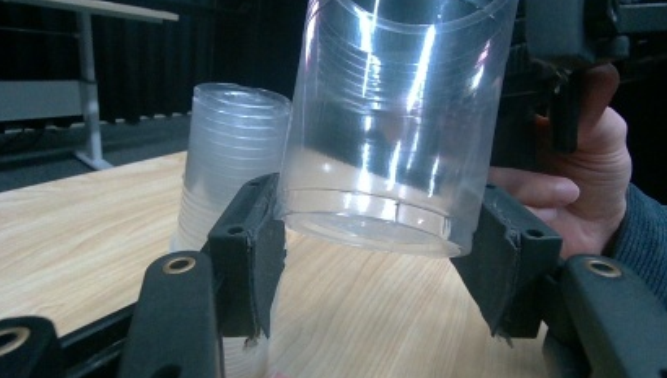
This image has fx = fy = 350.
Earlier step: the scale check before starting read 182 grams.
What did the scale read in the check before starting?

182 grams.

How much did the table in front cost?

Can't tell from the photo.

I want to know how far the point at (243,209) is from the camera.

I'd say 8.5 centimetres.

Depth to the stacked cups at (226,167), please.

Its depth is about 17.6 centimetres.

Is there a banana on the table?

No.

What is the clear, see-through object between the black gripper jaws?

A plastic cup.

